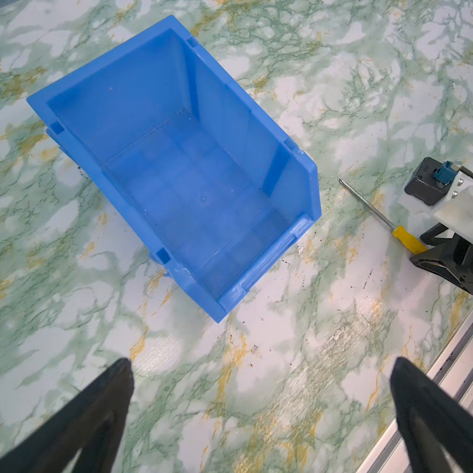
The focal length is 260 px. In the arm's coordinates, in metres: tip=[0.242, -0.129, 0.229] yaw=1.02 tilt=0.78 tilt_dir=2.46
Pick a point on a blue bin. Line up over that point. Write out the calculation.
Blue bin: at (185, 175)
Spot straight below the gripper: (231, 330)
Gap right in the picture ≈ -0.062 m
Gap up in the picture ≈ 0.173 m
Picture right, in the arm's axes = (cos(yaw), sin(yaw)) = (cos(1.02), sin(1.02)) = (0.523, 0.852)
Picture up, in the arm's axes = (-sin(yaw), cos(yaw)) = (-0.852, 0.523)
Move = gap right * picture right + gap up * picture up = -0.062 * (0.523, 0.852) + 0.173 * (-0.852, 0.523) = (-0.180, 0.038) m
Target = tip + move = (0.242, -0.129) + (-0.180, 0.038) = (0.062, -0.091) m
Length of the move = sqrt((-0.180)^2 + 0.038^2) = 0.184 m
Lined up already (within 0.02 m)? 0.184 >= 0.02, so no
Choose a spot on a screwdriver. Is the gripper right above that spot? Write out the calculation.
Screwdriver: at (408, 241)
Spot straight below the gripper: (231, 330)
Gap right in the picture ≈ 0.227 m
Gap up in the picture ≈ 0.097 m
Picture right, in the arm's axes = (cos(yaw), sin(yaw)) = (cos(1.02), sin(1.02)) = (0.523, 0.852)
Picture up, in the arm's axes = (-sin(yaw), cos(yaw)) = (-0.852, 0.523)
Move = gap right * picture right + gap up * picture up = 0.227 * (0.523, 0.852) + 0.097 * (-0.852, 0.523) = (0.036, 0.244) m
Target = tip + move = (0.242, -0.129) + (0.036, 0.244) = (0.278, 0.115) m
Length of the move = sqrt(0.036^2 + 0.244^2) = 0.247 m
Lined up (within 0.02 m)? 0.247 >= 0.02, so no
